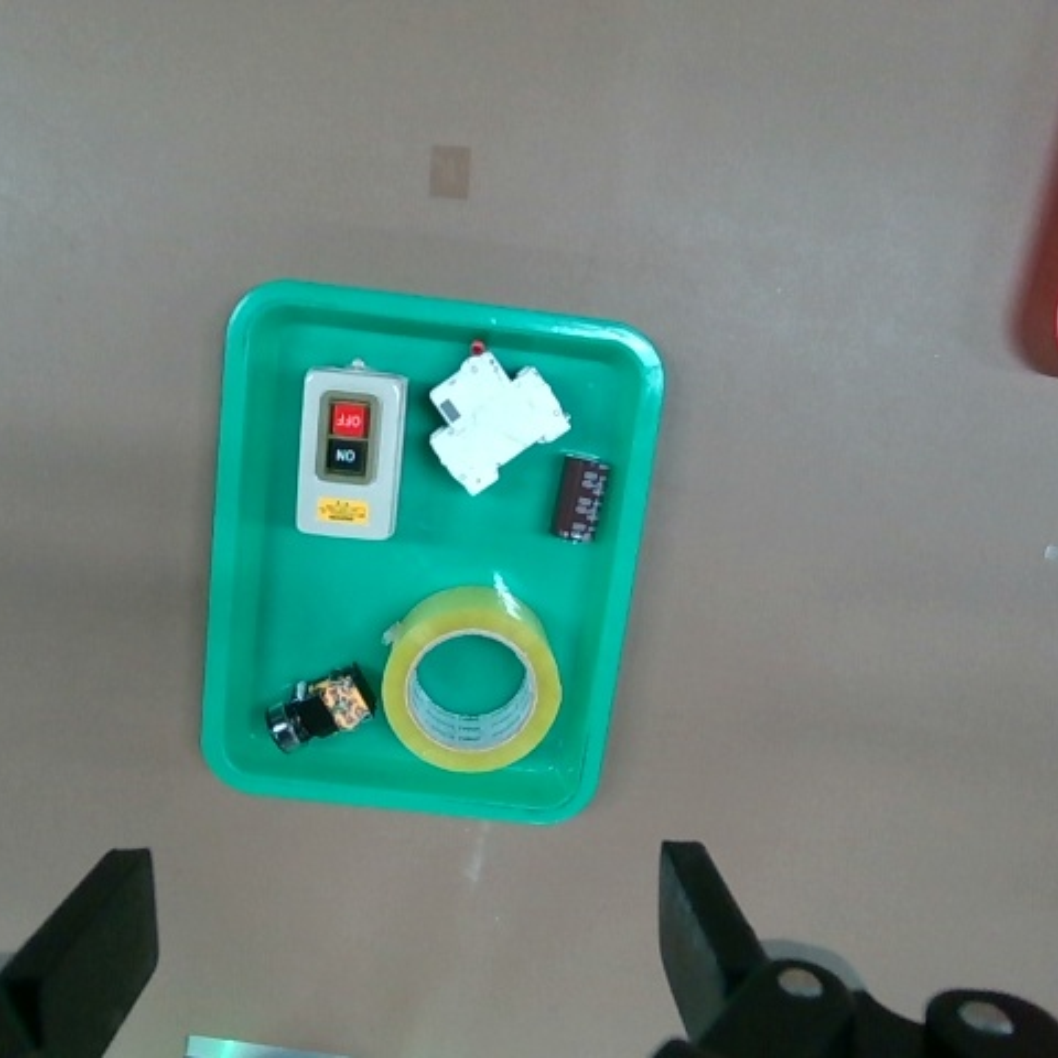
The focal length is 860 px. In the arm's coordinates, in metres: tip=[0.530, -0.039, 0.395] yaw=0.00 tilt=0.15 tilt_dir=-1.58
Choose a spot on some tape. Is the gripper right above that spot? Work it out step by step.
Tape: pixel (441, 737)
Spot straight below the gripper: (449, 491)
Offset right in the picture ≈ -0.008 m
Offset up in the picture ≈ -0.151 m
Picture right, in the arm's axes = (cos(yaw), sin(yaw)) = (cos(0.00), sin(0.00)) = (1.000, 0.000)
Picture up, in the arm's axes = (-sin(yaw), cos(yaw)) = (0.000, 1.000)
Move = offset right × picture right + offset up × picture up = -0.008 × (1.000, 0.000) + (-0.151) × (0.000, 1.000) = (-0.008, -0.151) m
Target = tip + move = (0.530, -0.039) + (-0.008, -0.151) = (0.522, -0.190) m
Length of the move = √((-0.008)² + (-0.151)²) = 0.151 m
Lined up (within 0.02 m)? 0.151 ≥ 0.02, so no
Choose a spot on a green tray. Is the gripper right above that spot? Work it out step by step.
Green tray: pixel (305, 605)
Spot straight below the gripper: (449, 491)
Offset right in the picture ≈ -0.098 m
Offset up in the picture ≈ -0.074 m
Picture right, in the arm's axes = (cos(yaw), sin(yaw)) = (cos(0.00), sin(0.00)) = (1.000, 0.000)
Picture up, in the arm's axes = (-sin(yaw), cos(yaw)) = (0.000, 1.000)
Move = offset right × picture right + offset up × picture up = -0.098 × (1.000, 0.000) + (-0.074) × (0.000, 1.000) = (-0.098, -0.074) m
Target = tip + move = (0.530, -0.039) + (-0.098, -0.074) = (0.432, -0.113) m
Length of the move = √((-0.098)² + (-0.074)²) = 0.123 m
Lined up (within 0.02 m)? 0.123 ≥ 0.02, so no
